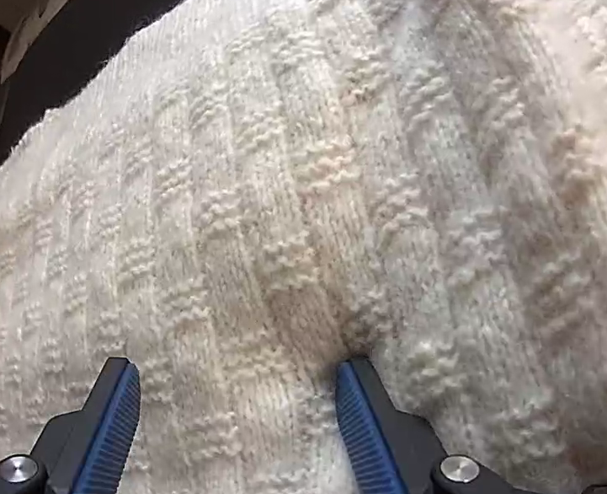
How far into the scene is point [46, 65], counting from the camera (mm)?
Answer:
463 millimetres
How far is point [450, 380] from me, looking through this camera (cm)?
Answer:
10.9 centimetres
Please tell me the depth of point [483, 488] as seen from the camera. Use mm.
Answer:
76 millimetres
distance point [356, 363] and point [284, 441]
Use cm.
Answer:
3.0 centimetres
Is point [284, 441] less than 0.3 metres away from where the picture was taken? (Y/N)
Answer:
Y
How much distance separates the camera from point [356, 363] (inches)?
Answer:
4.8 inches
